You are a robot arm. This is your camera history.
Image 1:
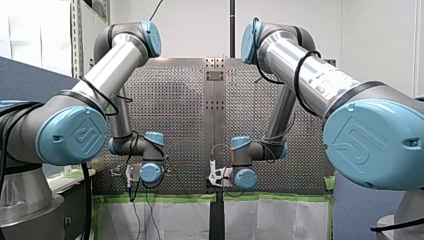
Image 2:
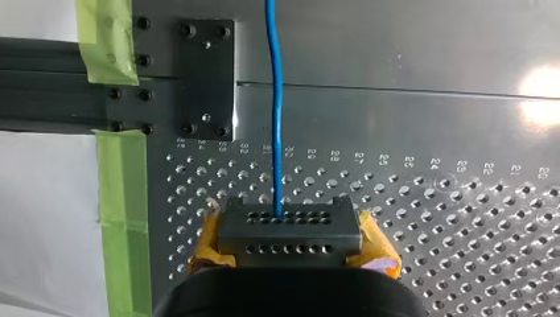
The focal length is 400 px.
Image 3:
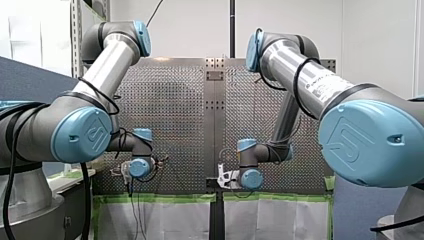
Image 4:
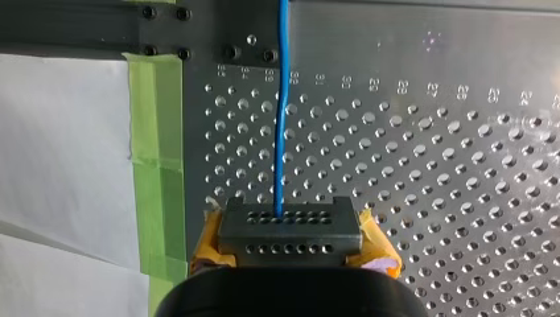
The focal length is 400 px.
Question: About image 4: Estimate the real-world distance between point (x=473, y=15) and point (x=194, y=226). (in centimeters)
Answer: 27.9 cm

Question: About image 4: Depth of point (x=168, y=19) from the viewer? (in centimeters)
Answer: 31.5 cm

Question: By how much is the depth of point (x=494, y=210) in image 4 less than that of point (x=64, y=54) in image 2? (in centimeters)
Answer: 6.9 cm

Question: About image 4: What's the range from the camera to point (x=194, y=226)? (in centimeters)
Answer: 36.9 cm

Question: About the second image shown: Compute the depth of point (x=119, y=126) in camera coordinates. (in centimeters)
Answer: 36.7 cm

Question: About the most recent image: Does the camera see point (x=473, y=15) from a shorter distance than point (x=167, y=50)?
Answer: yes

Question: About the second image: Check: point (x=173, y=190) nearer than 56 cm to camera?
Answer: yes

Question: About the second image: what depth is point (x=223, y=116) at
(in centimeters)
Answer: 34.2 cm

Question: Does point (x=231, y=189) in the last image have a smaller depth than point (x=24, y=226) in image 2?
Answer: yes

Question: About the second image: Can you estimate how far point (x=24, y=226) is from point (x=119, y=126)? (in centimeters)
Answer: 16.6 cm

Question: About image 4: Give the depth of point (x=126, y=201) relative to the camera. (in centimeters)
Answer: 38.2 cm

